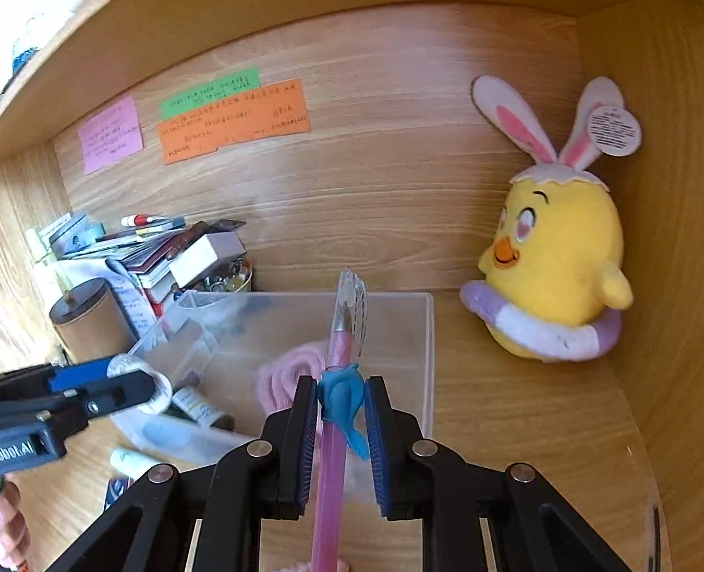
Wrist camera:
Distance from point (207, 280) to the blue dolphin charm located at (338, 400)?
Measured in 3D, the distance from the blue dolphin charm located at (338, 400) to point (207, 280) is 12.6 inches.
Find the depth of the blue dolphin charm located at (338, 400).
Looking through the camera, the blue dolphin charm located at (338, 400) is about 4.4 inches away.
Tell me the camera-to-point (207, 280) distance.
The distance between the lens and point (207, 280) is 14.8 inches.
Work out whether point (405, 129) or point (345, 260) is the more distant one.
Given point (405, 129) and point (345, 260), the farther one from the lens is point (345, 260).
